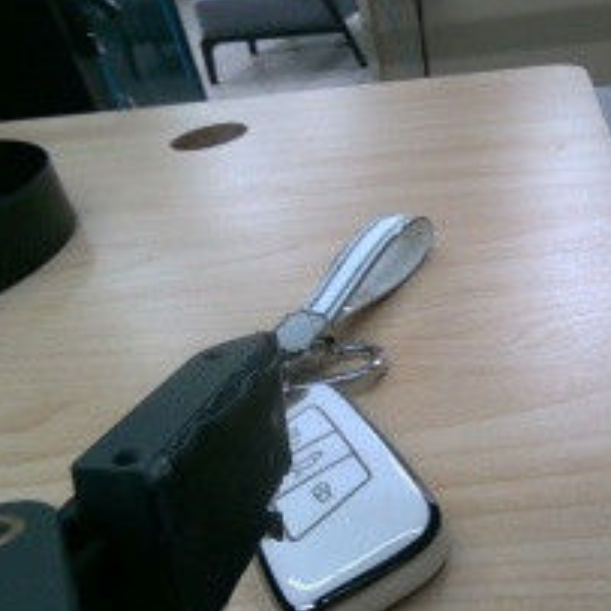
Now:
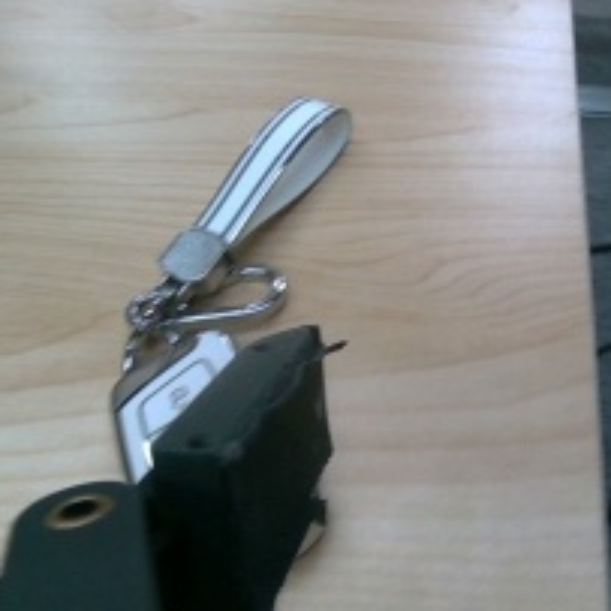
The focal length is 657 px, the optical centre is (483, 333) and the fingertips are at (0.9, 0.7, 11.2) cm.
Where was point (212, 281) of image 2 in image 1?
[315, 358]
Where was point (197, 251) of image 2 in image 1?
[302, 327]
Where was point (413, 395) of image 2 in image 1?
[523, 432]
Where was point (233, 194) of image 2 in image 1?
[332, 285]
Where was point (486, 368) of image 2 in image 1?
[593, 402]
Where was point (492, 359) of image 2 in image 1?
[598, 394]
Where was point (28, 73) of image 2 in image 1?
[151, 241]
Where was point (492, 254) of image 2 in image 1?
[579, 313]
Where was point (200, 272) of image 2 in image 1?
[303, 342]
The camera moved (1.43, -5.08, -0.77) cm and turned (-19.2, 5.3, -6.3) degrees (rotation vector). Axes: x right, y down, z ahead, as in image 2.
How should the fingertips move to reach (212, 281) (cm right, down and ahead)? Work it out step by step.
Match in image 1: (315, 358)
Lens distortion: small
Corrected for the turn = (315, 358) rotated by (19.2, -5.3, 6.3) degrees = (249, 105)
Disparity in y = 105 - 281 = -176 px
Pixels from centre = 105 - 333 = -228 px
Depth = (focal length * move down - pixels from centre * move ahead) / disparity = (657 * (-5.08) - (-228) * (-0.77)) / (-176) = (-3337.56 - 175.56) / (-176) = -3513.12 / (-176) = 20.0 cm
Right of the camera = (x - centre x) * depth / focal length = (212 - 483) * 20.0 / 657 = -8.2 cm
Down from the camera = (y - centre y) * depth / focal length = (281 - 333) * 20.0 / 657 = -1.6 cm
Offset = (right, down, depth) - fingertips = (-8.2, -1.6, 20.0) - (0.9, 0.7, 11.2) = (-9.1, -2.3, 8.8) cm
Between the fingers? no
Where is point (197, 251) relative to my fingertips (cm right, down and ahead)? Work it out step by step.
Match in image 1: (302, 327)
Lens distortion: small
Corrected for the turn = (302, 327) rotated by (19.2, -5.3, 6.3) degrees = (234, 67)
Disparity in y = 67 - 251 = -184 px
Pixels from centre = 67 - 333 = -266 px
Depth = (focal length * move down - pixels from centre * move ahead) / disparity = (657 * (-5.08) - (-266) * (-0.77)) / (-184) = (-3337.56 - 204.82) / (-184) = -3542.38 / (-184) = 19.3 cm
Right of the camera = (x - centre x) * depth / focal length = (197 - 483) * 19.3 / 657 = -8.4 cm
Down from the camera = (y - centre y) * depth / focal length = (251 - 333) * 19.3 / 657 = -2.4 cm
Offset = (right, down, depth) - fingertips = (-8.4, -2.4, 19.3) - (0.9, 0.7, 11.2) = (-9.3, -3.1, 8.1) cm
Between the fingers? no
